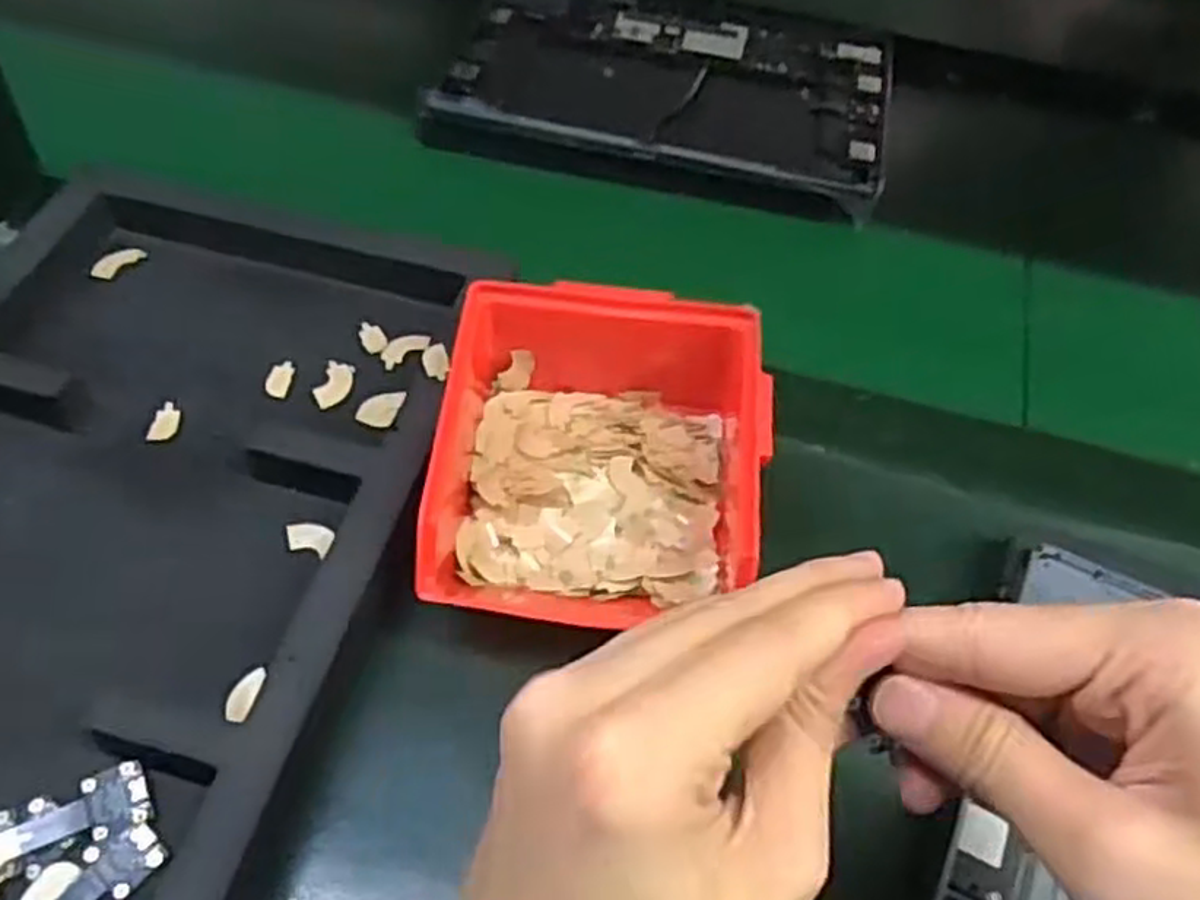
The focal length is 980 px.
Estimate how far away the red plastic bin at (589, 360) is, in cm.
39.1
